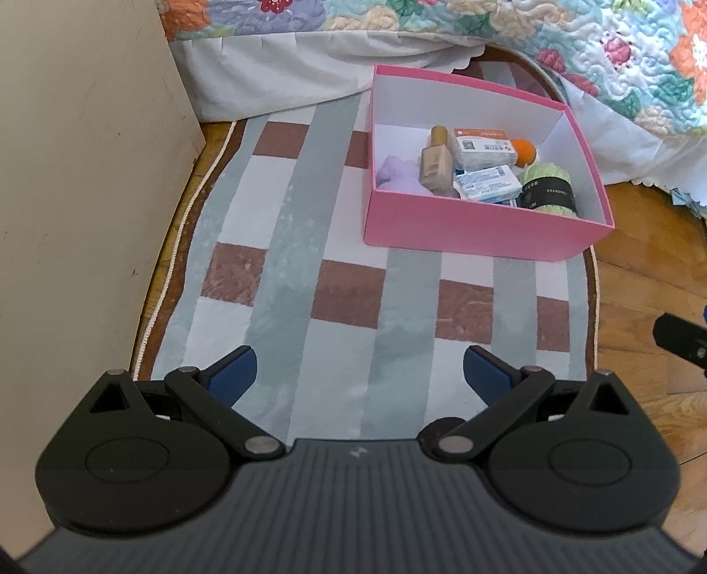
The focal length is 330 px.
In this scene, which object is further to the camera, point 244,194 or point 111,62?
point 244,194

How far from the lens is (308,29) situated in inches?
13.78

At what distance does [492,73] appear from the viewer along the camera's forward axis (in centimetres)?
43.5

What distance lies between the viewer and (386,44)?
15.39 inches

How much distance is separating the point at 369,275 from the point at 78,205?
0.987 ft

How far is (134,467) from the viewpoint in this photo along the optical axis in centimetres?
4.6

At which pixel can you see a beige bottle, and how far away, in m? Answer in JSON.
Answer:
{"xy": [435, 164], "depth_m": 0.371}

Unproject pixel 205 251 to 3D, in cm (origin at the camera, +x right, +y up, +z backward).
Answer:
(-17.4, 3.0, -35.5)

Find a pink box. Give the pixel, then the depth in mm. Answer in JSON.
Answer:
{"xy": [469, 230], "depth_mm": 324}

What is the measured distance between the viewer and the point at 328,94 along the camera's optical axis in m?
0.435

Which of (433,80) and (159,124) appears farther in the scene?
(433,80)

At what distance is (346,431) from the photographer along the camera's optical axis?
0.984 feet

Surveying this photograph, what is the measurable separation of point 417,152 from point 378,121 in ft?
0.243

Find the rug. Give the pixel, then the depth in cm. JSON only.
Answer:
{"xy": [336, 283], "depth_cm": 35.4}

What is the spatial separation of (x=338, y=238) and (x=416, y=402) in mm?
198

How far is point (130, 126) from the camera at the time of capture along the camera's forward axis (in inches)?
9.64

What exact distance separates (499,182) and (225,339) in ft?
1.203

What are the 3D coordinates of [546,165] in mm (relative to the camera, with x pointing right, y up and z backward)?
(244, 142, -355)

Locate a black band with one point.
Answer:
[548,190]

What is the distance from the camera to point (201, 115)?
0.411m

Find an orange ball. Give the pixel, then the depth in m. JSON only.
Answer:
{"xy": [525, 151], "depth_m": 0.401}

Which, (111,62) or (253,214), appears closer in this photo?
(111,62)

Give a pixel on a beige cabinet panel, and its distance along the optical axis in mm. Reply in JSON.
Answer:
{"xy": [80, 186], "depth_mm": 196}
